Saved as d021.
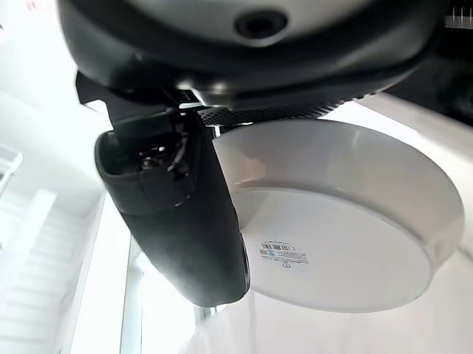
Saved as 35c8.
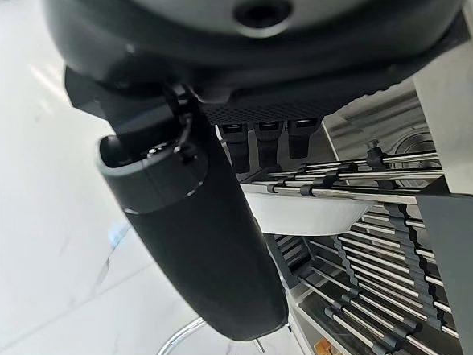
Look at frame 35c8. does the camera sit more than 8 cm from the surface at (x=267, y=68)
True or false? False.
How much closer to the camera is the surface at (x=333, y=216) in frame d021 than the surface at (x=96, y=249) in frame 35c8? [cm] 35.8 cm.
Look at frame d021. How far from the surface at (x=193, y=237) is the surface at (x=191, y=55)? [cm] 4.7 cm.
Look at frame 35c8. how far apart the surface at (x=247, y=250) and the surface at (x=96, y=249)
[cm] 49.1 cm.
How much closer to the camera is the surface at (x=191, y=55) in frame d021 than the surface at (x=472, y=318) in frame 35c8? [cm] 6.2 cm.
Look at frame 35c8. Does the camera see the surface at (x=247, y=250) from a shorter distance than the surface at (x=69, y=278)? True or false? True.
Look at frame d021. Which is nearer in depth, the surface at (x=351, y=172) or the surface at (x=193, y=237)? The surface at (x=193, y=237).
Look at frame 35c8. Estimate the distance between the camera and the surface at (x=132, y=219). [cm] 6.0 cm.
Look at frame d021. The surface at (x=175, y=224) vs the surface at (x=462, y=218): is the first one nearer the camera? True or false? True.
